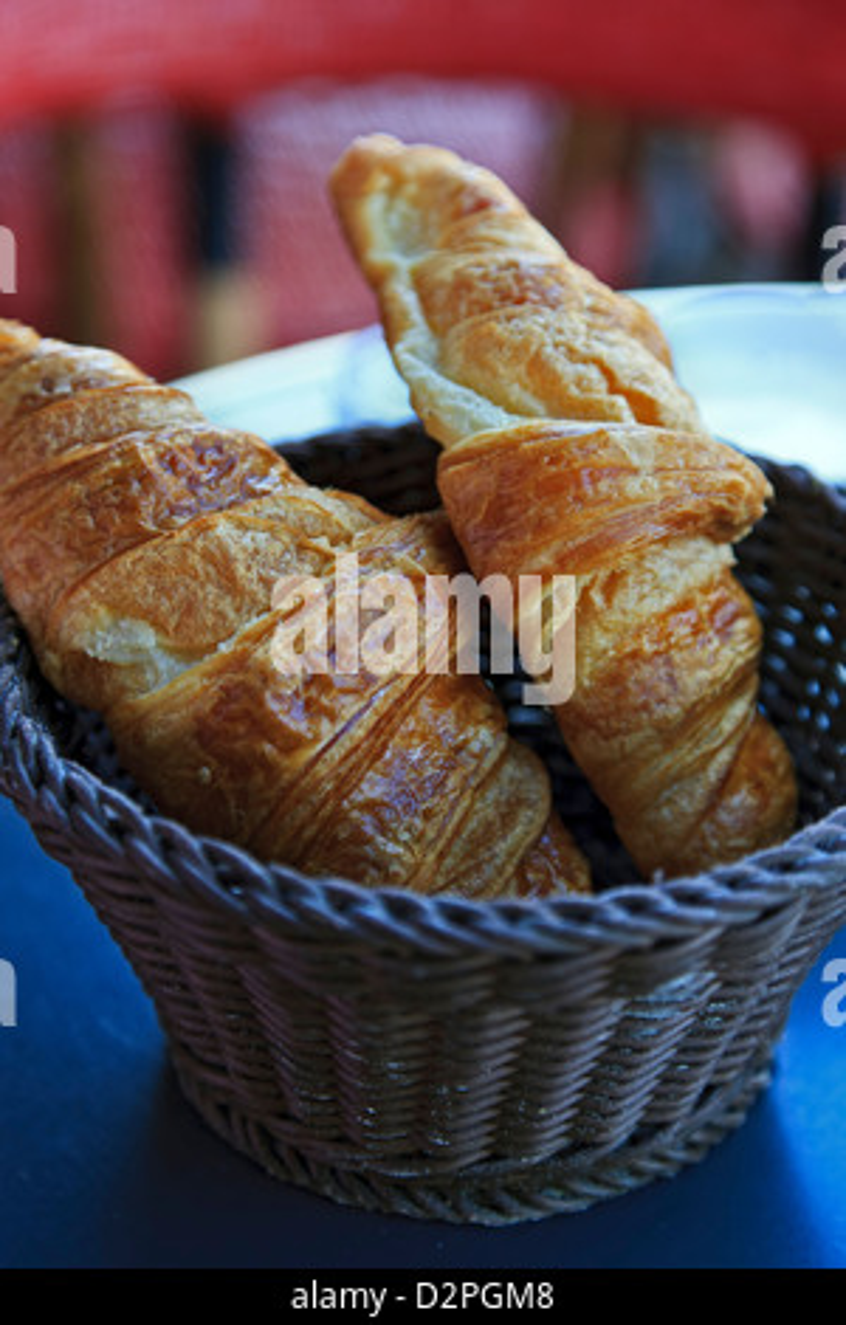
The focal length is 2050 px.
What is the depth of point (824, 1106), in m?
0.33
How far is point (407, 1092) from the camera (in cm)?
29.7
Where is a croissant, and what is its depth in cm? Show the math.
Position in the image: (582, 497)
Opposite edges: (384, 136), (757, 847)
Size in the image = √((757 − 384)² + (847 − 136)²) = 803 px
Real size ≈ 13.5 cm
Distance = focal length × real size / size in the image = 2050 × 13.5 / 803 = 34.5 cm
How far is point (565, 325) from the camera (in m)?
0.35
